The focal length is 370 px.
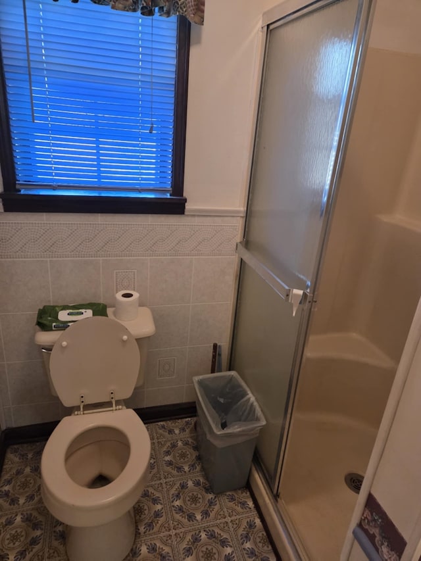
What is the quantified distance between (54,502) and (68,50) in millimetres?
1645

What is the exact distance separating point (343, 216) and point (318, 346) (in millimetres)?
720

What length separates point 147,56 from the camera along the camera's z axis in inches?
60.4

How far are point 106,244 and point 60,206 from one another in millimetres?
247

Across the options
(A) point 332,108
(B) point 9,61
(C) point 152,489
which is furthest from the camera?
(C) point 152,489

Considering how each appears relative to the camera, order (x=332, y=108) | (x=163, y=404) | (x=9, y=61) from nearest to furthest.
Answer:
(x=332, y=108), (x=9, y=61), (x=163, y=404)

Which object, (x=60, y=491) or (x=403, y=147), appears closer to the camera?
(x=60, y=491)

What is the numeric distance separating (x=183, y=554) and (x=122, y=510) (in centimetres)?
39

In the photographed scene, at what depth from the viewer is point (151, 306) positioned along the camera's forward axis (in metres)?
1.85

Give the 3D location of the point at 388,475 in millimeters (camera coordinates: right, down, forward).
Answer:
(371, 406, 772)

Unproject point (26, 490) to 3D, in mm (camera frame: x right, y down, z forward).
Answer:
(-808, 925, 1626)

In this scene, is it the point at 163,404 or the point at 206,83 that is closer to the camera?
the point at 206,83

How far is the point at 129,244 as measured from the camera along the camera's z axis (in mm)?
1716

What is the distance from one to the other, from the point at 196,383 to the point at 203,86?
4.42ft

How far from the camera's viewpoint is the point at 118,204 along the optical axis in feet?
5.32

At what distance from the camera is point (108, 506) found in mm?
1205

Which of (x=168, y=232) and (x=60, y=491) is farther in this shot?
(x=168, y=232)

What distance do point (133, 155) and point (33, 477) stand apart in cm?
153

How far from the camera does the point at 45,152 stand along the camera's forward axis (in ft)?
5.10

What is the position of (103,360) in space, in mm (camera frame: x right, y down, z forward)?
(-443, 333, 1533)

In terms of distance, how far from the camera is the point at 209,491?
1697 millimetres

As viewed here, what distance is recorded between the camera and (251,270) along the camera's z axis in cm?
179

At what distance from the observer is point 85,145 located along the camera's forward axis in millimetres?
1585
